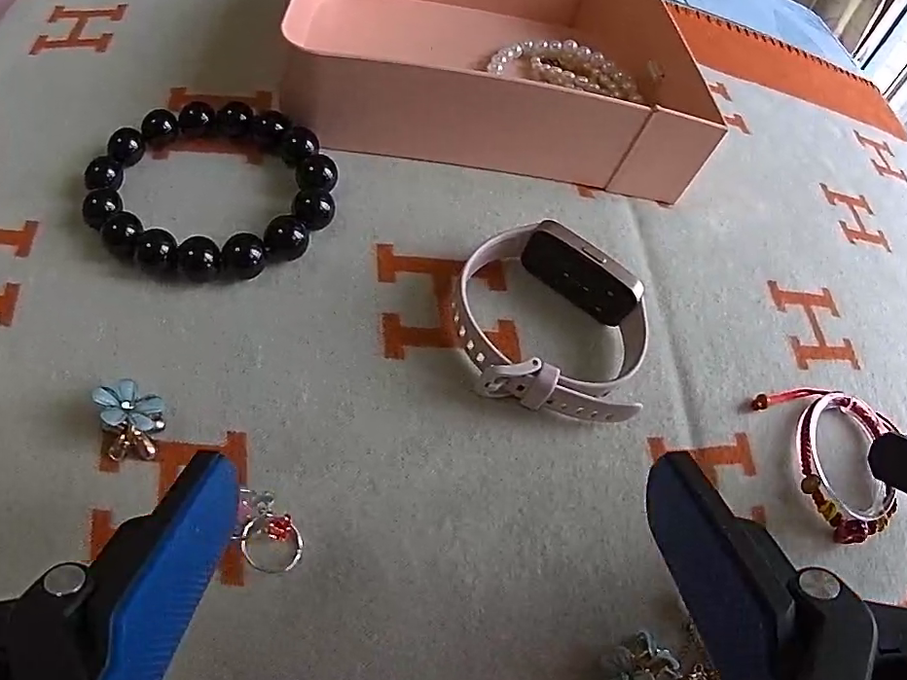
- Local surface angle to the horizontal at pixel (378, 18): 2°
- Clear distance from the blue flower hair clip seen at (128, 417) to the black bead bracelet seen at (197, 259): 3.9 centimetres
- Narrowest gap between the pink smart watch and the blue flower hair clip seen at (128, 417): 8.9 centimetres
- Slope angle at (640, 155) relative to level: 90°
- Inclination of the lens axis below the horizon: 60°
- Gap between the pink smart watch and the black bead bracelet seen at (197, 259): 4.8 centimetres
